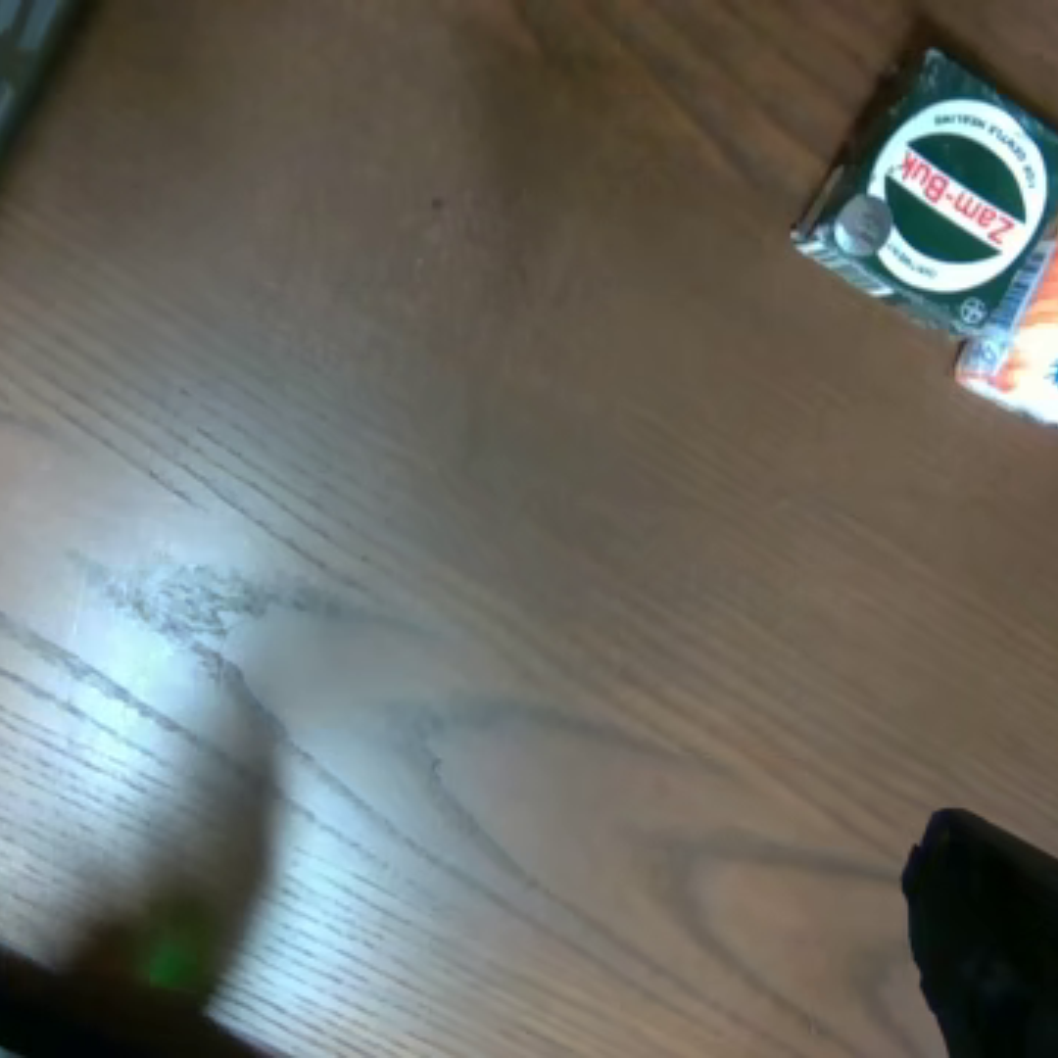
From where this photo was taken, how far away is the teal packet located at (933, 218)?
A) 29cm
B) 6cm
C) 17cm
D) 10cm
A
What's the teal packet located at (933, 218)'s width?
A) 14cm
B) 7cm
B
